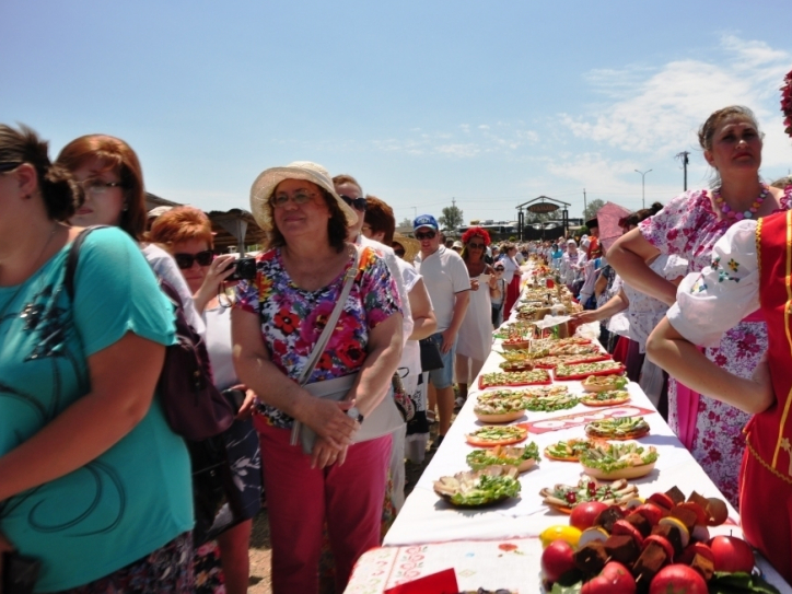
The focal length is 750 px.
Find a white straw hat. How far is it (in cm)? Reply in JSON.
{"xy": [292, 173], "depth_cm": 232.2}
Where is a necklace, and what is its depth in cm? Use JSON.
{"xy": [734, 212], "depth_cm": 235.0}
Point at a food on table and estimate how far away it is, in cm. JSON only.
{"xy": [590, 493], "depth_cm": 194.9}
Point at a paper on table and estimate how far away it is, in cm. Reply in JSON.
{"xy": [429, 584], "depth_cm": 147.6}
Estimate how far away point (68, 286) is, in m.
1.546
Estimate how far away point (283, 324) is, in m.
2.225
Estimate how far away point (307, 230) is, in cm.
230.5
